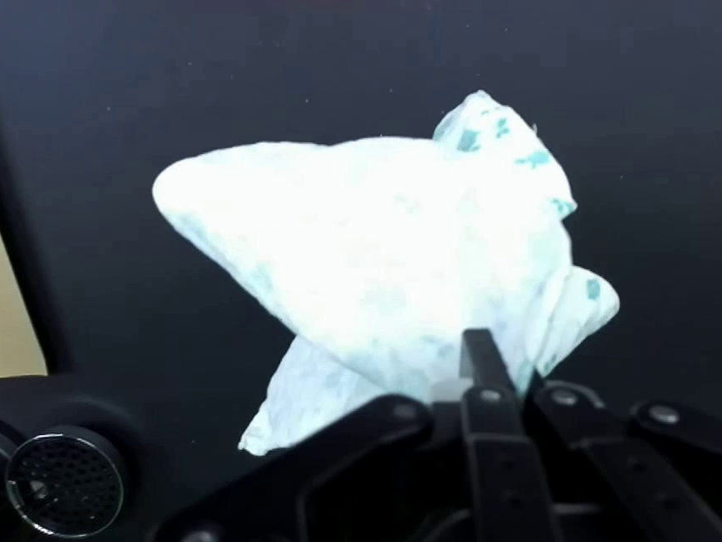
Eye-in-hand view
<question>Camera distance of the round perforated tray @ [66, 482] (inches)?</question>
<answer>18.9 inches</answer>
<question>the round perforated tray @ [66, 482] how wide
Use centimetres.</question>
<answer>9.5 centimetres</answer>
